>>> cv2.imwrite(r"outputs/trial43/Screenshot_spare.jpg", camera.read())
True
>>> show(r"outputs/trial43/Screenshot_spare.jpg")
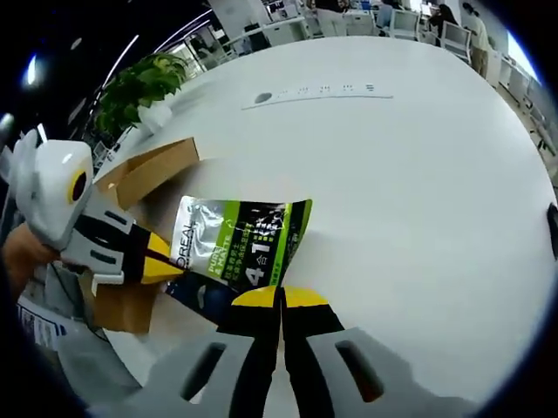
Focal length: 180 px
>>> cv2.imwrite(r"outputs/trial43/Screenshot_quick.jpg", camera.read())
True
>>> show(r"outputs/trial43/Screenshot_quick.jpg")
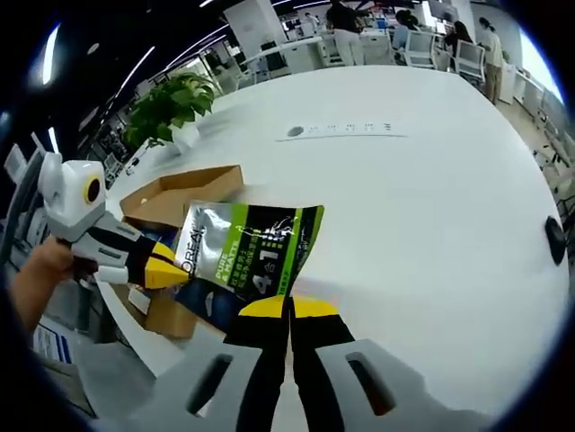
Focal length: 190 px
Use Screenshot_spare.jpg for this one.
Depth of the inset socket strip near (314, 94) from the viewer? around 282 mm
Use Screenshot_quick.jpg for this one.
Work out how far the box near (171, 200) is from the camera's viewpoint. around 357 mm
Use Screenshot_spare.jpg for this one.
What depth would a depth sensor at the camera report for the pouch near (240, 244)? around 153 mm
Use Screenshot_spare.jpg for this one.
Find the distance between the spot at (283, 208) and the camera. around 149 mm
